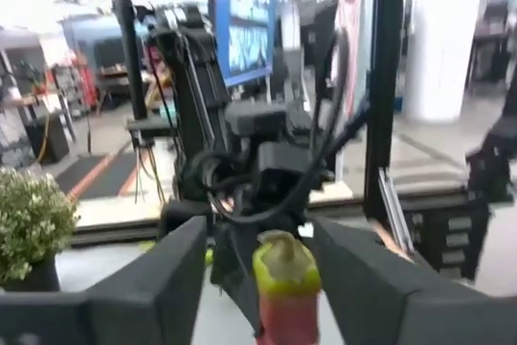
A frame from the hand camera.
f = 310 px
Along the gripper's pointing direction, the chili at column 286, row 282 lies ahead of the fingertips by 3 centimetres.
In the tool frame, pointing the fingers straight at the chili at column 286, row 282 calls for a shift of 2 centimetres right and 5 centimetres down.
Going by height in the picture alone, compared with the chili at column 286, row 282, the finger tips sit higher.
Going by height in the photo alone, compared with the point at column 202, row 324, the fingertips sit higher.
